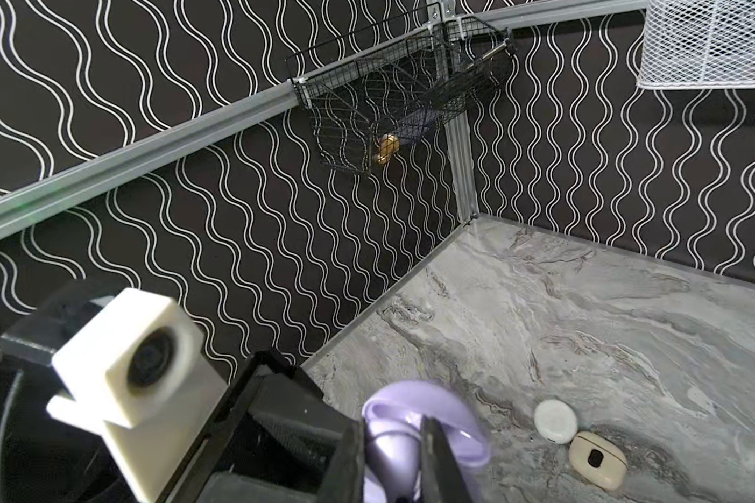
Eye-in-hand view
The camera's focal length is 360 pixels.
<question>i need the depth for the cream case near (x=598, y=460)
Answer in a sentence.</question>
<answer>The z-distance from the camera to the cream case near (x=598, y=460) is 39.2 cm.</answer>
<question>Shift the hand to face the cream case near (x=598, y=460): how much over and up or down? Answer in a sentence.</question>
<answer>For a straight-on approach to the cream case near (x=598, y=460), shift the end effector 22.9 cm right and 29.5 cm down.</answer>
